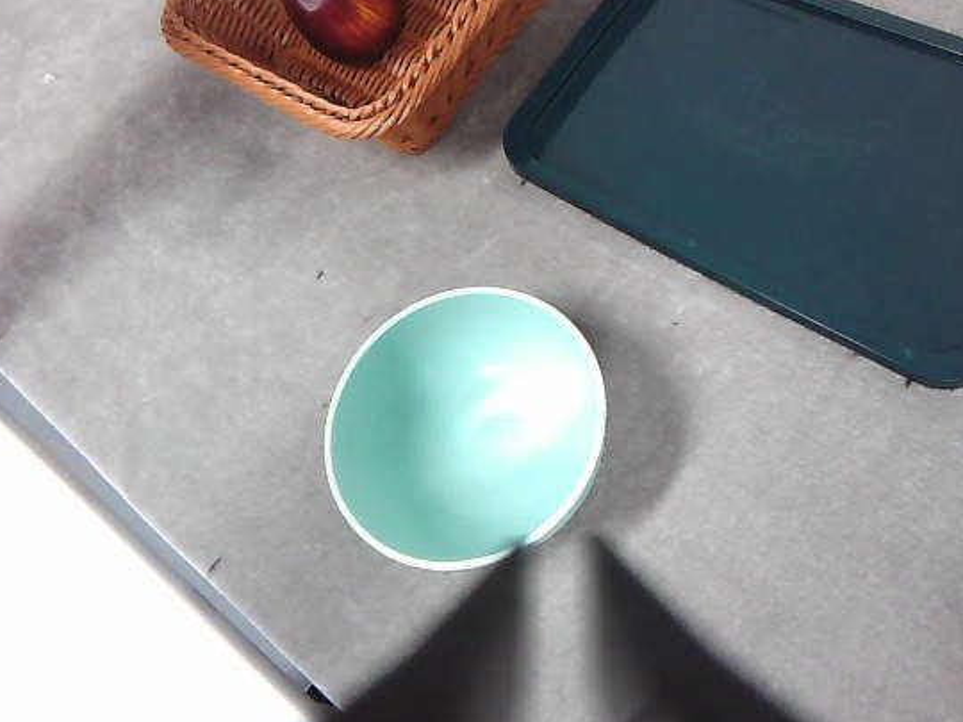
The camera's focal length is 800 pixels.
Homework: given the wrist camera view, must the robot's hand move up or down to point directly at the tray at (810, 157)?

up

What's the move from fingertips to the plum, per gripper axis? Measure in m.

left 0.117 m, up 0.099 m, forward 0.378 m

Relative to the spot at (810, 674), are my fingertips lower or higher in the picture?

higher

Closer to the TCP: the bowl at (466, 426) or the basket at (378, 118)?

the bowl

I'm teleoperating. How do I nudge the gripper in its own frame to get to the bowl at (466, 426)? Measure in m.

left 0.043 m, down 0.091 m, forward 0.241 m

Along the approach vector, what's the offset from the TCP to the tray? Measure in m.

0.295 m

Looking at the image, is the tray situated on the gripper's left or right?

right

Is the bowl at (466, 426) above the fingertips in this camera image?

yes

